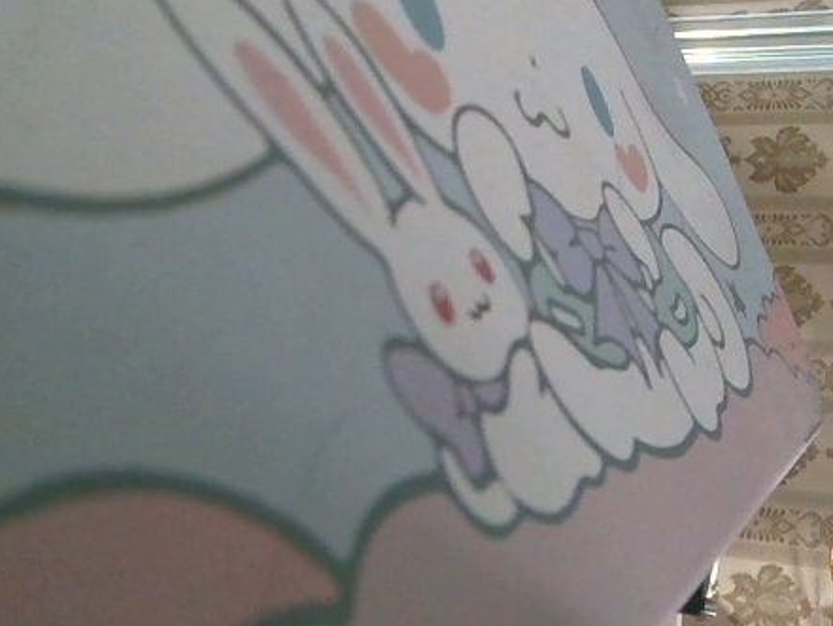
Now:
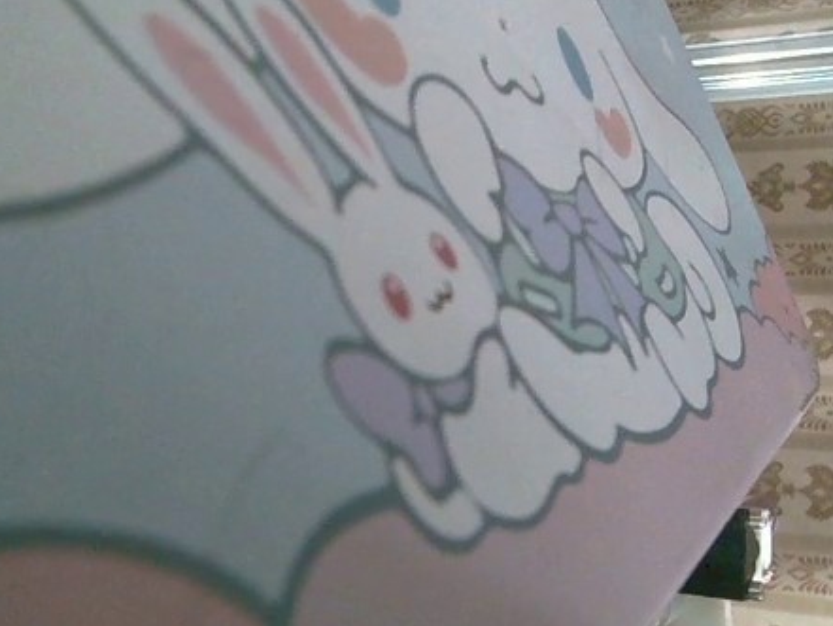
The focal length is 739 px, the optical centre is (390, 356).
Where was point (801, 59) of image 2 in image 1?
[752, 38]
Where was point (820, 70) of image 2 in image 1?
[769, 50]
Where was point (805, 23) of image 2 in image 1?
[757, 3]
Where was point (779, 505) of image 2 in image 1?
hidden
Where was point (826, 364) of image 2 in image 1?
hidden
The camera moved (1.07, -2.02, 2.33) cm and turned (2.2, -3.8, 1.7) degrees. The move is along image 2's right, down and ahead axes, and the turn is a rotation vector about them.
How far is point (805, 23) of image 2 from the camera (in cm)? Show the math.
Match in image 1: (757, 3)
Lens distortion: small
Without the rotation = (757, 3) rotated by (-2.2, 3.8, -1.7) degrees = (802, 14)
Parallax in y = 14 − 23 = -9 px, too small to triangulate
Depth by eye ≈ 66.4 cm
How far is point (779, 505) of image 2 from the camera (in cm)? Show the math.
Match in image 1: hidden, so can't triangulate
Depth by eye ≈ 64.5 cm
